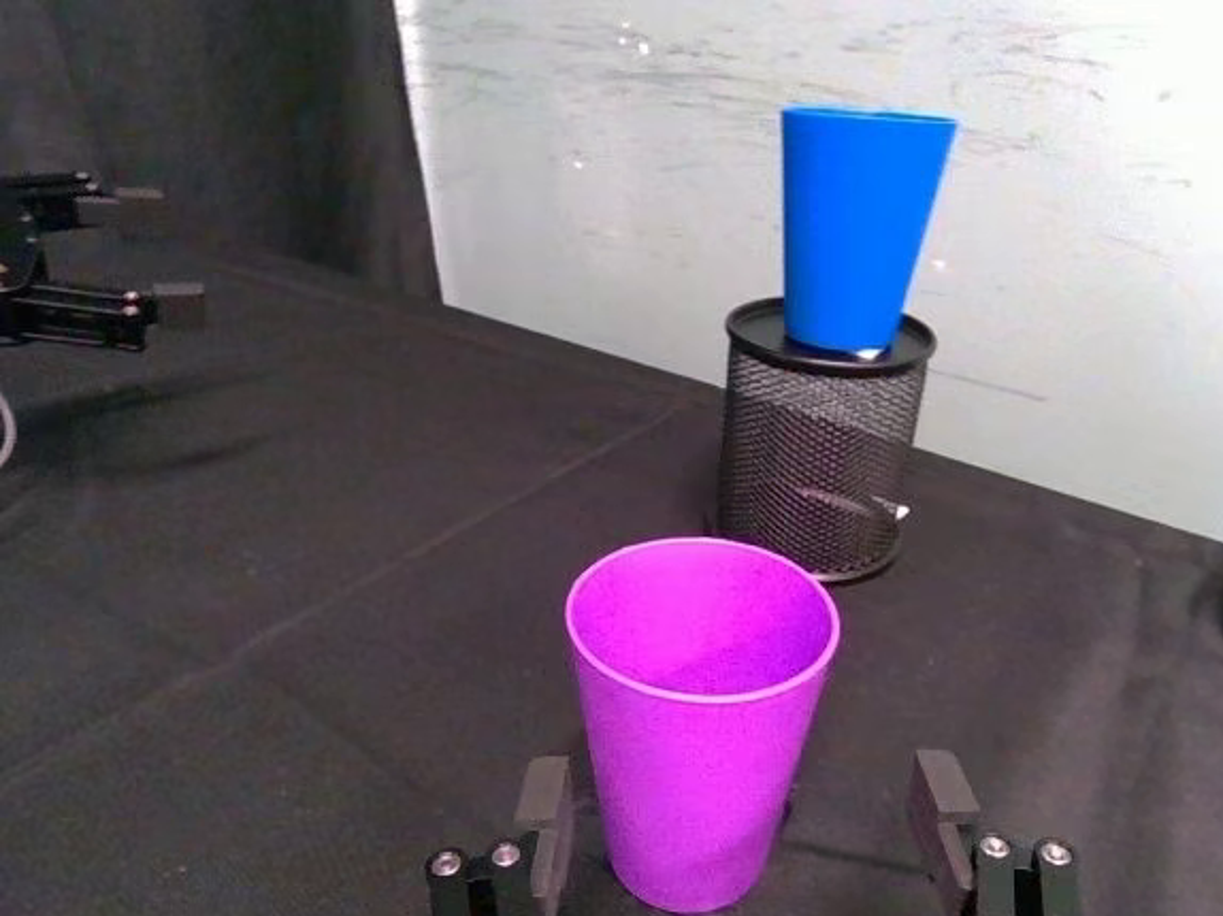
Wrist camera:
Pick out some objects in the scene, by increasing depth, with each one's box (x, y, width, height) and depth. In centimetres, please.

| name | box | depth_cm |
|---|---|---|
| purple plastic cup | [565, 537, 274, 377] | 23.9 |
| blue plastic cup | [782, 107, 175, 244] | 28.6 |
| black mesh pen holder | [716, 298, 219, 286] | 32.2 |

